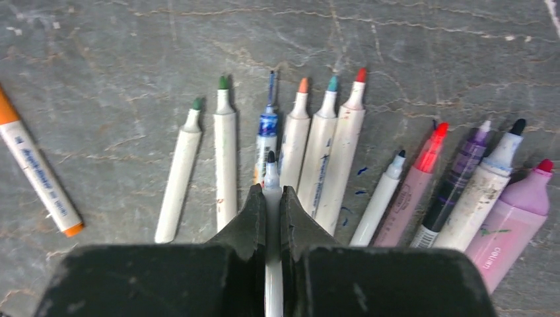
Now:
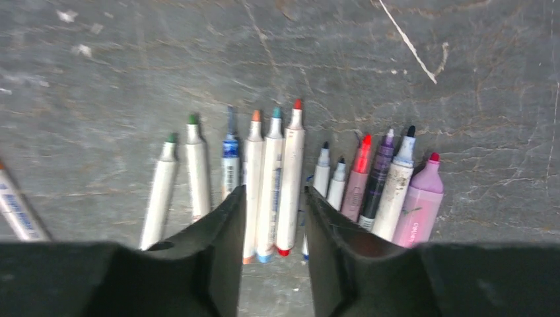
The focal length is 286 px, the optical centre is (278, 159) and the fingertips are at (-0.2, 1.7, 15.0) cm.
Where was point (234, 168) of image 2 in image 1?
[271, 150]
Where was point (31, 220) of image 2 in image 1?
[50, 178]
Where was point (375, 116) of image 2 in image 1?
[466, 100]
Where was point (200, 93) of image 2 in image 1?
[235, 50]
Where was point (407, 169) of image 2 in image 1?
[501, 178]
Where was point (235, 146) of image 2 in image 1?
[274, 123]
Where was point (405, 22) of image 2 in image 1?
out of view
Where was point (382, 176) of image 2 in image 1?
[461, 181]
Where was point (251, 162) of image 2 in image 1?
[291, 143]
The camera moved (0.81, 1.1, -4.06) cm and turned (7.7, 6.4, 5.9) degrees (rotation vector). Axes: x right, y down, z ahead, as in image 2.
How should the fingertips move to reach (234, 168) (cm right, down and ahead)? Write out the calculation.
Match in image 1: (271, 150)
Lens distortion: small
Without the rotation = (271, 150) rotated by (-7.7, -6.4, -5.9) degrees = (240, 191)
Shift in y = 191 - 168 = 23 px
Pixels from centre = 191 - 159 = 32 px
Depth = (focal length * move down - pixels from centre * move ahead) / shift = (286 * 1.1 - 32 * (-4.06)) / 23 = (314.6 - (-129.92)) / 23 = 444.52 / 23 = 19.3 cm
Right of the camera = (x - centre x) * depth / focal length = (234 - 278) * 19.3 / 286 = -3.0 cm
Down from the camera = (y - centre y) * depth / focal length = (168 - 159) * 19.3 / 286 = 0.6 cm
From the fingertips = (right, down, depth) - fingertips = (-3.0, 0.6, 19.3) - (-0.2, 1.7, 15.0) = (-2.8, -1.1, 4.3) cm
Between the fingers? no
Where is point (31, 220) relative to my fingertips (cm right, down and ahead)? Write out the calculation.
Match in image 1: (50, 178)
Lens distortion: small
Without the rotation = (50, 178) rotated by (-7.7, -6.4, -5.9) degrees = (-9, 250)
Shift in x = -9 - 31 = -40 px
Pixels from centre = -9 - 278 = -287 px
Depth = (focal length * move right - pixels from centre * move ahead) / shift = (286 * 0.81 - (-287) * (-4.06)) / (-40) = (231.66 - 1165.22) / (-40) = -933.56 / (-40) = 23.3 cm
Right of the camera ≈ -20.3 cm
Down from the camera ≈ 5.0 cm
From the fingertips = (right, down, depth) - fingertips = (-20.3, 5.0, 23.3) - (-0.2, 1.7, 15.0) = (-20.1, 3.3, 8.3) cm
Between the fingers? no
